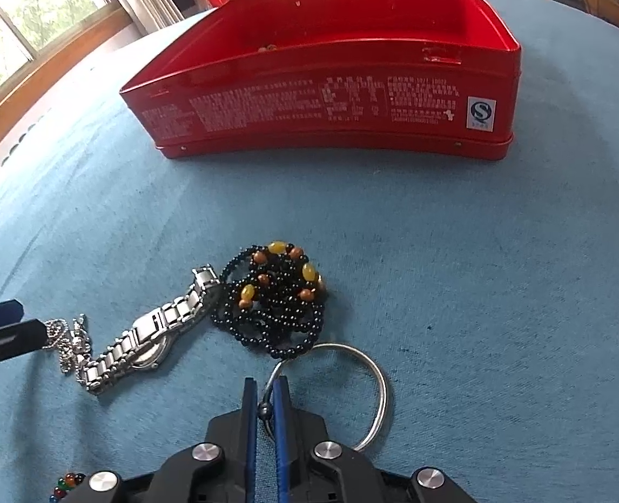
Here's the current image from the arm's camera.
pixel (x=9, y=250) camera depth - 25.7 cm
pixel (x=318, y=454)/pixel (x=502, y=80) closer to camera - pixel (x=318, y=454)
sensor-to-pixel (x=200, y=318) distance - 15.0 cm
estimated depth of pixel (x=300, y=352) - 12.7 cm
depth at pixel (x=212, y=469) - 6.5 cm
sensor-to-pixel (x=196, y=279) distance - 15.2 cm
